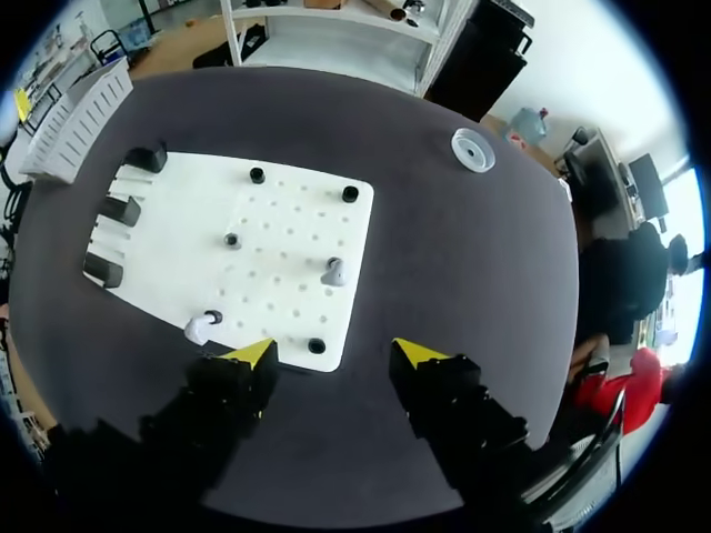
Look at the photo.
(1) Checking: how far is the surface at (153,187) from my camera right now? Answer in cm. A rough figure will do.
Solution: 17
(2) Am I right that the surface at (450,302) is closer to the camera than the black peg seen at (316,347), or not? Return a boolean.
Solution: false
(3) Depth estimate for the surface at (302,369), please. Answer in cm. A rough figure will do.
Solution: 16
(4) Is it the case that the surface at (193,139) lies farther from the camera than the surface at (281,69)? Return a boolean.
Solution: false
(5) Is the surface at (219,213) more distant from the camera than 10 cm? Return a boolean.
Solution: true
